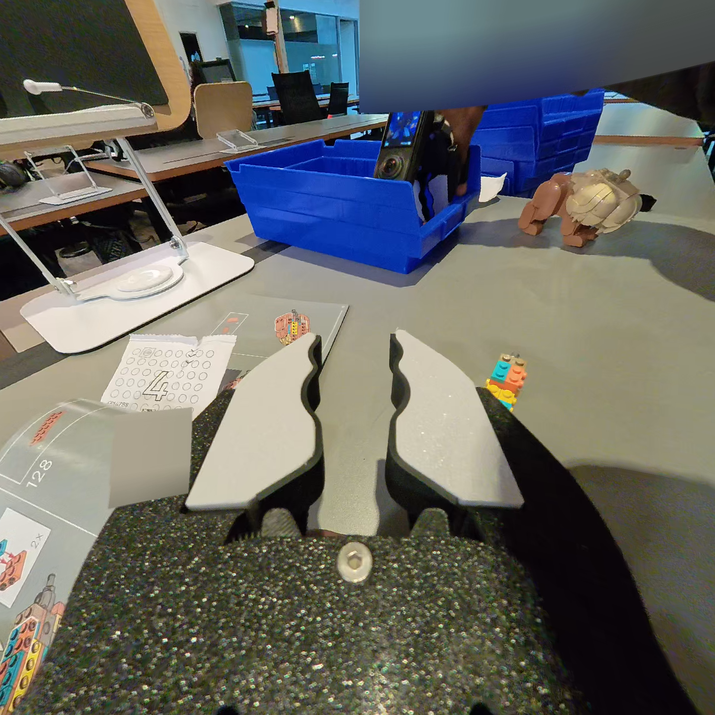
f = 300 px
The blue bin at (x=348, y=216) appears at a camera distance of 0.346 metres.
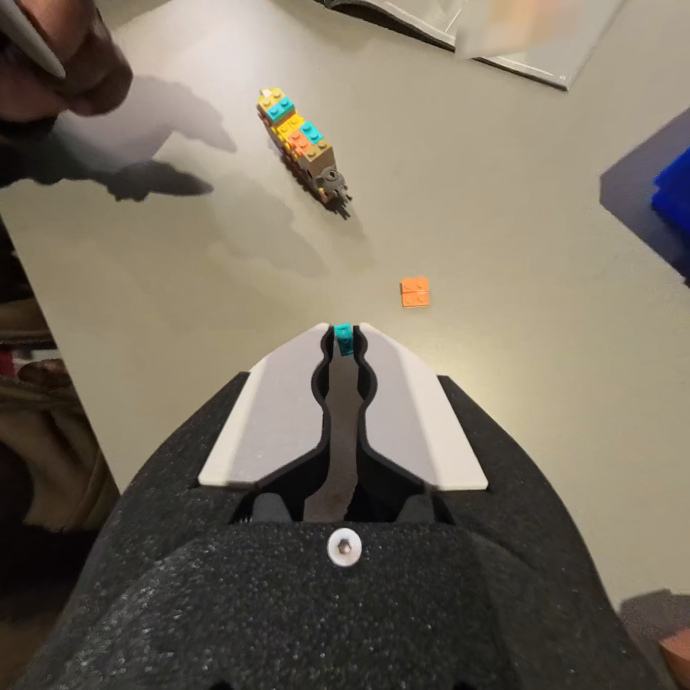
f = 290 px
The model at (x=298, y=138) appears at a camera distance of 0.171 metres.
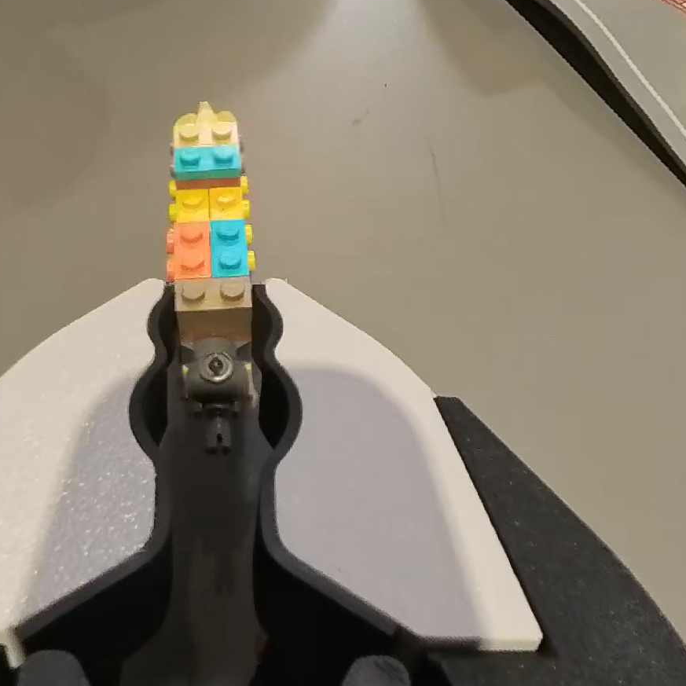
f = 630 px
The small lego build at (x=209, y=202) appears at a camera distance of 0.144 metres.
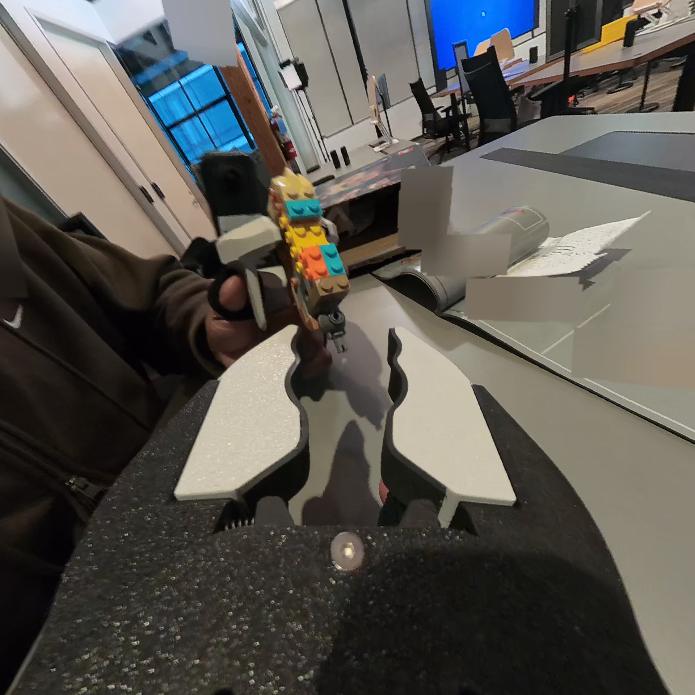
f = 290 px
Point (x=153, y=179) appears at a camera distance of 3.047 metres.
